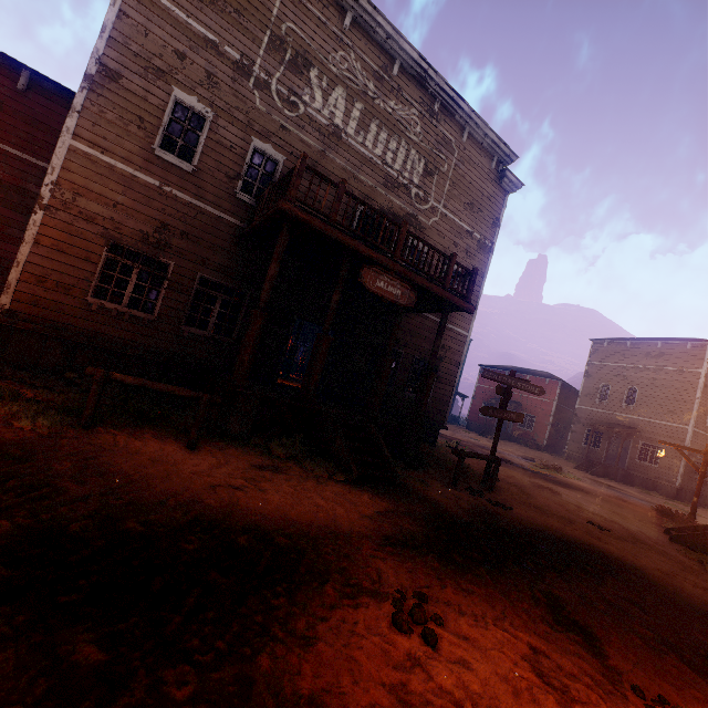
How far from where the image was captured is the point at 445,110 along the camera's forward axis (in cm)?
1318

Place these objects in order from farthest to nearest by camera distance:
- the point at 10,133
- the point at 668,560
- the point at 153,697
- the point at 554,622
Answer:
the point at 10,133
the point at 668,560
the point at 554,622
the point at 153,697

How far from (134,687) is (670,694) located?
4.29 meters

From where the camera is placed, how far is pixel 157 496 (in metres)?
3.94

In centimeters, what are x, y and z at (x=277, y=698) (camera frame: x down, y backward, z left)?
(197, -202, 44)

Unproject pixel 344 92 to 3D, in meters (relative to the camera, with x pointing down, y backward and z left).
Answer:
(-8.10, -10.95, 0.29)

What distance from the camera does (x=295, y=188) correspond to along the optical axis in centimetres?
718

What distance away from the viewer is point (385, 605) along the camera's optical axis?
3.15m

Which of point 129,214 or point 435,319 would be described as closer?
point 129,214

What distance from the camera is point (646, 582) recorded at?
233 inches

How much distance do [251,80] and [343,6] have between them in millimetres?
4081

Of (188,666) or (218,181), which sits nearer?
(188,666)

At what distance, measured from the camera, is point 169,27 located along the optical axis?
8.38 metres

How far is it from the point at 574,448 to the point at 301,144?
31876 millimetres

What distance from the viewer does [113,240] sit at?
8.18 metres

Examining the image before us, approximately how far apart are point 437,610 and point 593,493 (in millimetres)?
15993

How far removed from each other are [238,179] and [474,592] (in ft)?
33.6

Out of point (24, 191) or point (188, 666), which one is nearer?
point (188, 666)

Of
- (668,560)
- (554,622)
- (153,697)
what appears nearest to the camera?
(153,697)

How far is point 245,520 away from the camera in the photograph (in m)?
3.97

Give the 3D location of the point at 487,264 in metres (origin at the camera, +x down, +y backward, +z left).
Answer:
(-3.84, -15.26, -5.75)

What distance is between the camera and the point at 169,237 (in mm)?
8805

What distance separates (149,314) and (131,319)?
0.41 metres
